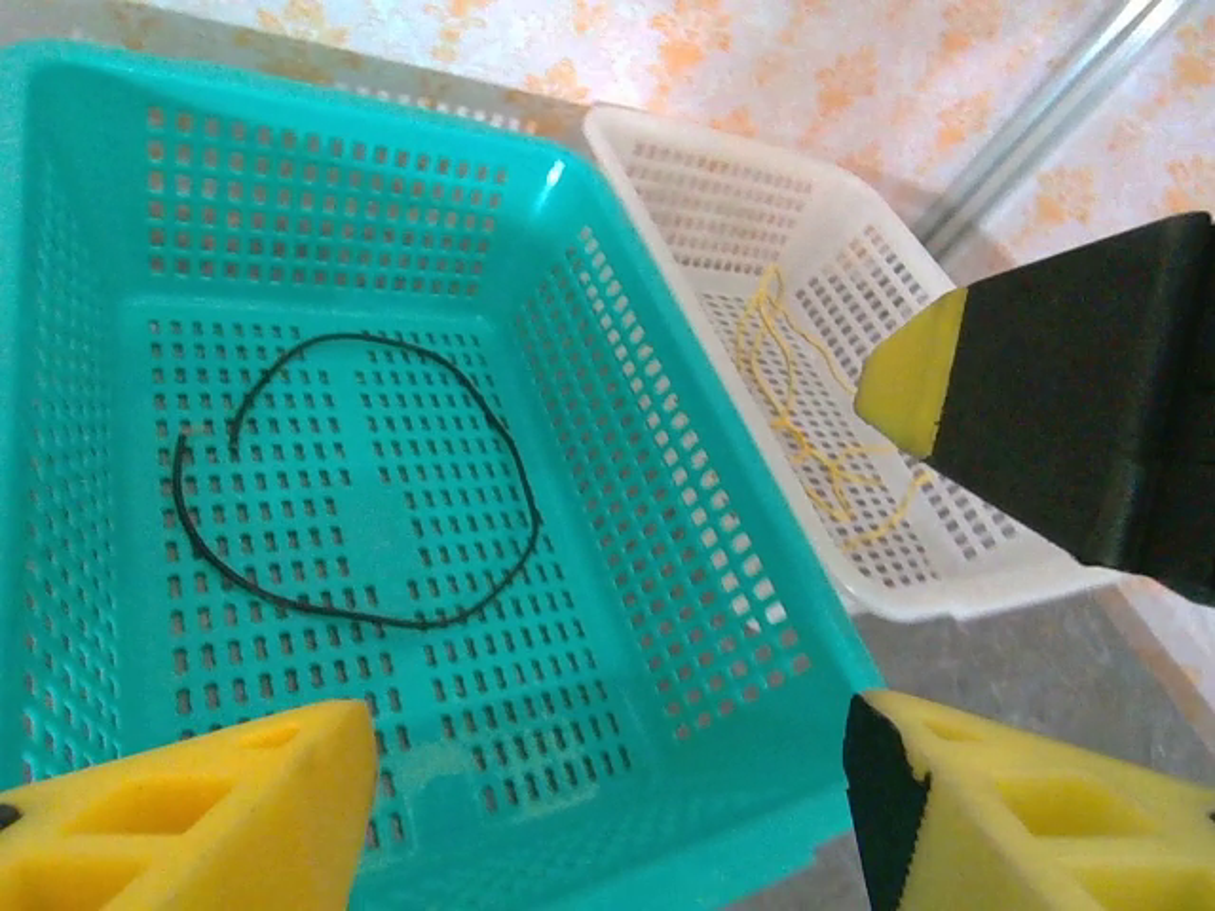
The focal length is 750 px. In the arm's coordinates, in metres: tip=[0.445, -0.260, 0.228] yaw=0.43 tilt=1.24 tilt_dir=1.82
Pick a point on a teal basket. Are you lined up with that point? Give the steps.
Teal basket: at (617, 739)
Spot straight below the gripper: below the image
Gap right in the image ≈ 0.105 m
Gap up in the image ≈ 0.089 m
Image right, in the arm's axes = (cos(yaw), sin(yaw)) = (cos(0.43), sin(0.43)) = (0.909, 0.417)
Image up, in the arm's axes = (-sin(yaw), cos(yaw)) = (-0.417, 0.909)
Move = gap right · image right + gap up · image up = 0.105 · (0.909, 0.417) + 0.089 · (-0.417, 0.909) = (0.058, 0.125) m
Target = tip + move = (0.445, -0.260) + (0.058, 0.125) = (0.503, -0.135) m
Distance to move = √(0.058² + 0.125²) = 0.138 m
Lined up (within 0.02 m)? 0.138 ≥ 0.02, so no
